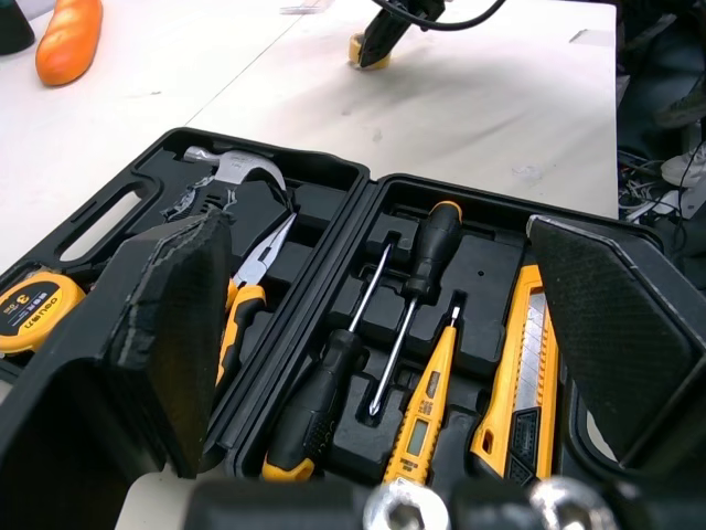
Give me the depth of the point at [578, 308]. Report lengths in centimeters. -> 8.1 cm
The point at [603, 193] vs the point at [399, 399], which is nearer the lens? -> the point at [399, 399]
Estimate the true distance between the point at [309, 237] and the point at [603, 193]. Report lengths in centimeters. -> 24.4 cm
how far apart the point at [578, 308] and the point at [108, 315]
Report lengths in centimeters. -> 7.9 cm
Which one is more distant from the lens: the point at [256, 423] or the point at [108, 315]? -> the point at [256, 423]
